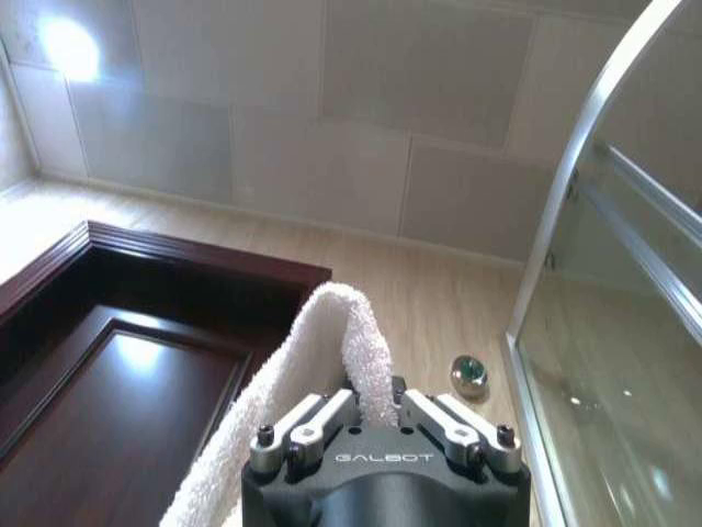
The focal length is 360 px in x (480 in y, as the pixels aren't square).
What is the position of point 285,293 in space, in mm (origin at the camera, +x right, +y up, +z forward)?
(-206, -57, 1072)

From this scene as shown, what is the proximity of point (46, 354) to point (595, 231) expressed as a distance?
4.417 feet

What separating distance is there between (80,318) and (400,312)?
0.946m

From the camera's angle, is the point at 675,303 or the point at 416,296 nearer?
the point at 675,303

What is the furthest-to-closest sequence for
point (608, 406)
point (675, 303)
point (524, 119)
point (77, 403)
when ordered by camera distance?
point (524, 119)
point (77, 403)
point (608, 406)
point (675, 303)

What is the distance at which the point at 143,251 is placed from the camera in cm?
109.0

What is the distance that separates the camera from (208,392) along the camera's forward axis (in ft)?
3.050

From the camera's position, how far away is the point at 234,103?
1185 millimetres

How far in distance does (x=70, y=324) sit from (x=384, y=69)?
1.081 m

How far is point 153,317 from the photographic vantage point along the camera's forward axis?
1.082 metres

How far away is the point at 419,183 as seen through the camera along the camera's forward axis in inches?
47.15

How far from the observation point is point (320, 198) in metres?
1.270

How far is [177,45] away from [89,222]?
1.696 feet

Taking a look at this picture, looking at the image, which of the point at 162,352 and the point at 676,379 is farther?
the point at 162,352

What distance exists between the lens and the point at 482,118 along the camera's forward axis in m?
1.091

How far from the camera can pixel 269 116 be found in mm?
1185

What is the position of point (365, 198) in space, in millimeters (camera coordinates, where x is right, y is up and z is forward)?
(40, 183, 1244)

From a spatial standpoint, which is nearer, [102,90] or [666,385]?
[666,385]

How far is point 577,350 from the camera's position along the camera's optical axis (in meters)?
0.734

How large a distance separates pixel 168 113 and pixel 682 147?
5.158ft

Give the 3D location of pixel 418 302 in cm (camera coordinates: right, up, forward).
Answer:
(19.4, -7.7, 108.1)

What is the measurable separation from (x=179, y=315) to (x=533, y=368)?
1009 mm

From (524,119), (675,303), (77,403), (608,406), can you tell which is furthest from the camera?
(524,119)
